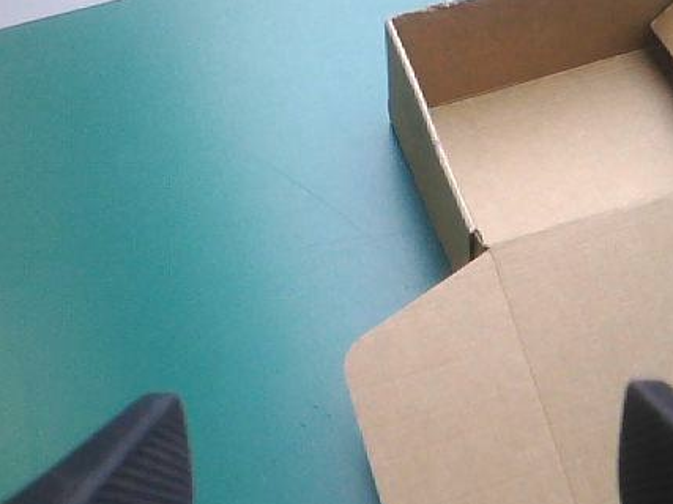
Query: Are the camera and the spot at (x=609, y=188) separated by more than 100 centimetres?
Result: nope
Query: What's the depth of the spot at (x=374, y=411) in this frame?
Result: 41.4 centimetres, roughly.
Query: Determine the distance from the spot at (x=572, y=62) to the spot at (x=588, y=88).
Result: Estimated: 2.6 centimetres.
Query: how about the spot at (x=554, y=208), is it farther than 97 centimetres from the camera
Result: nope
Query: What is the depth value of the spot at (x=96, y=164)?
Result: I'd say 60.7 centimetres.
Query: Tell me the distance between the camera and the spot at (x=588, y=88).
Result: Estimated at 58.6 centimetres.
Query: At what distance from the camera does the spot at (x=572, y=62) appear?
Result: The camera is 59.5 centimetres from the spot at (x=572, y=62).
